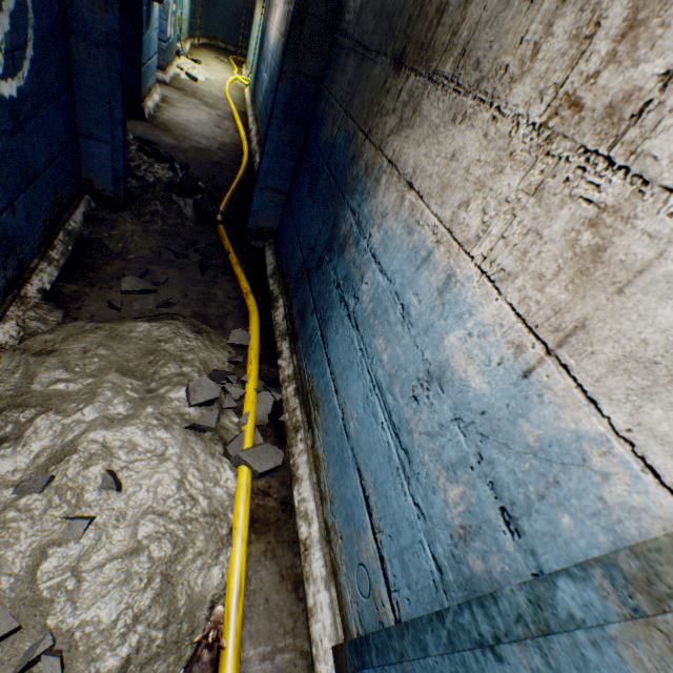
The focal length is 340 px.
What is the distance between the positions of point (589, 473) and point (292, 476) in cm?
160

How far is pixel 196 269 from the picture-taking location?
9.86 ft

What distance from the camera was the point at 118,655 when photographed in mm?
1191

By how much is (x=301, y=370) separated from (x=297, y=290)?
0.68 metres

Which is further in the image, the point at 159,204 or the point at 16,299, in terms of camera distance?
the point at 159,204

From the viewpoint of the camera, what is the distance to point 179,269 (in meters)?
2.92

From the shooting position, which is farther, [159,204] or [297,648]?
[159,204]

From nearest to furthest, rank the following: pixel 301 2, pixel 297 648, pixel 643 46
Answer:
pixel 643 46 < pixel 297 648 < pixel 301 2

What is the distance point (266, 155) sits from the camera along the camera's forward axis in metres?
3.02

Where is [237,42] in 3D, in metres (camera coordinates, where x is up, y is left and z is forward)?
(11.03, 3.73, 12.63)

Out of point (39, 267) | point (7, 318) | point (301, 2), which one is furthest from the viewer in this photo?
point (301, 2)

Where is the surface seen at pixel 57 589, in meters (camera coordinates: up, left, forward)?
(-0.94, 1.03, 1.25)

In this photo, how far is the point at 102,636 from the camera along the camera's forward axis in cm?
119

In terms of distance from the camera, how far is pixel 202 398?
2012 millimetres

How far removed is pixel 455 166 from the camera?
113 cm

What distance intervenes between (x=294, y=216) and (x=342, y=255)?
1.28m

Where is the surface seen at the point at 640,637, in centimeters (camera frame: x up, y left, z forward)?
(-47, -47, 52)

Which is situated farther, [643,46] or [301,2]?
[301,2]

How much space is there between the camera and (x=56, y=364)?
1875 millimetres

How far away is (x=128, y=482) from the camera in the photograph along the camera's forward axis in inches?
61.7

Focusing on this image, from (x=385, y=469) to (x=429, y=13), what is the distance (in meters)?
1.84

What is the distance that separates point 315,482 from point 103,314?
5.96 ft

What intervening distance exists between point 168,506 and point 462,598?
1333mm
